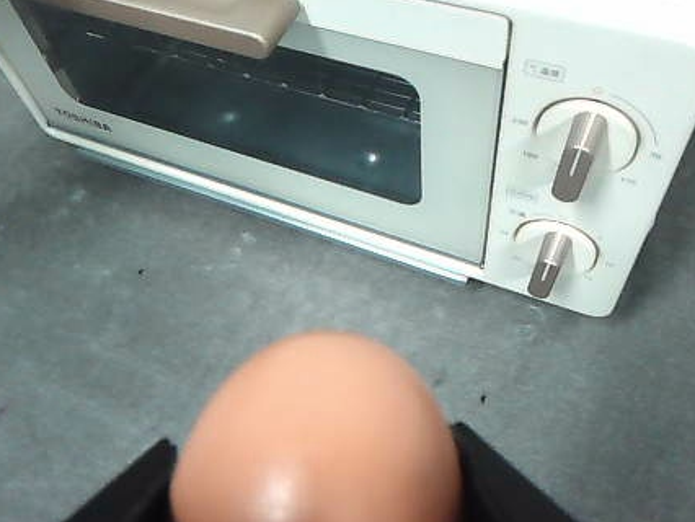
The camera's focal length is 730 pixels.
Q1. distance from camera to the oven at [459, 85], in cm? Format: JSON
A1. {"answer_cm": 28}

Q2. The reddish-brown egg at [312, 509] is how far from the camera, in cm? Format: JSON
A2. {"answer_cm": 9}

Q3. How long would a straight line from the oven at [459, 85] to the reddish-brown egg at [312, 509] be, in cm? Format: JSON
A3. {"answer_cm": 22}

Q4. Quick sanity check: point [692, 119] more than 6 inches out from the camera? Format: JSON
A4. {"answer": true}

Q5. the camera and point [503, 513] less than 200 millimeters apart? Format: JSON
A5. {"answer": true}

